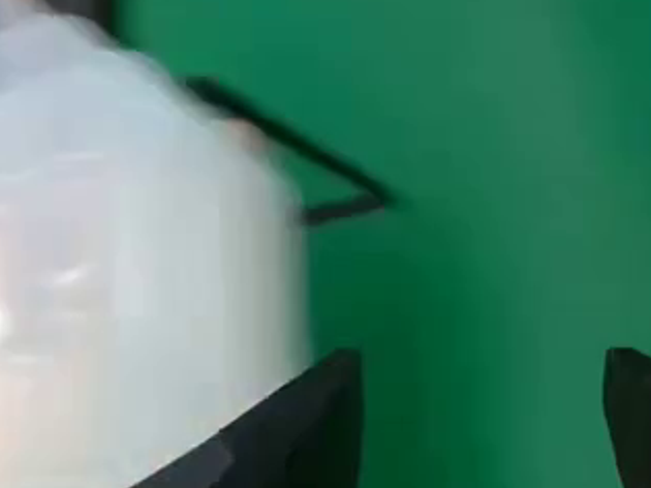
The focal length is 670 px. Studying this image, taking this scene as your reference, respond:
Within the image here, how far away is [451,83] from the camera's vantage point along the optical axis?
42.1cm

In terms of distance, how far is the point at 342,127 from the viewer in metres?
0.455

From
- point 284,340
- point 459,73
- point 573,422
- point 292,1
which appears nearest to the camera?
point 284,340

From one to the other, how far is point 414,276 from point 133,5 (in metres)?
0.348

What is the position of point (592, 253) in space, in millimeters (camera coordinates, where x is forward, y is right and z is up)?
(355, 148, -5)

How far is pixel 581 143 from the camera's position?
14.56 inches

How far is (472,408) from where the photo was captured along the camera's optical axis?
37.1 centimetres

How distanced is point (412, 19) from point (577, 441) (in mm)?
285

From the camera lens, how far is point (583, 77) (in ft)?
1.239

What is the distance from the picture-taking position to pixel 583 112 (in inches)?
14.70

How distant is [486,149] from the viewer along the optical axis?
1.309 feet

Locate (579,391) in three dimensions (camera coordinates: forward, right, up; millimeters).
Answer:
(343, 137, -80)

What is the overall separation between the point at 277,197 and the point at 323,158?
6.88 inches

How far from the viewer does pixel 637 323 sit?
0.335 metres

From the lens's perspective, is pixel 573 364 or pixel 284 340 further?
pixel 573 364

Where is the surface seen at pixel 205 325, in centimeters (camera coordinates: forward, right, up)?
(27.8, -4.7, -3.3)

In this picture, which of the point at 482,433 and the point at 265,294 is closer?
the point at 265,294

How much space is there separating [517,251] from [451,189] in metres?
0.058

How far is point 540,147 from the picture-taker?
382 mm

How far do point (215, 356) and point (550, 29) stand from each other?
10.91 inches

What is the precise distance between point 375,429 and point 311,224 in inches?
5.52

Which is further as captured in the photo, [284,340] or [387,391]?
[387,391]

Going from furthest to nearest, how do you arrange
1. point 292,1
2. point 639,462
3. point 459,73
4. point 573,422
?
point 292,1, point 459,73, point 573,422, point 639,462
